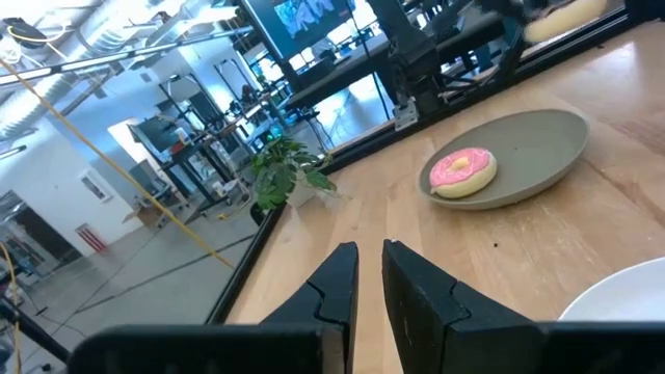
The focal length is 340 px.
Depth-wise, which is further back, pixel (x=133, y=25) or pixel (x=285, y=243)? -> Pixel (x=133, y=25).
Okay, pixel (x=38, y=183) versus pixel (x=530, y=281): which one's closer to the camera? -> Pixel (x=530, y=281).
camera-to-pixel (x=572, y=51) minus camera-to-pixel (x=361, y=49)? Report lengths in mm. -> -536 millimetres.
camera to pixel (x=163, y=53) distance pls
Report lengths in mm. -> 4196 millimetres.
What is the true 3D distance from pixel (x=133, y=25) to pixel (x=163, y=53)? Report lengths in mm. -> 459 millimetres.
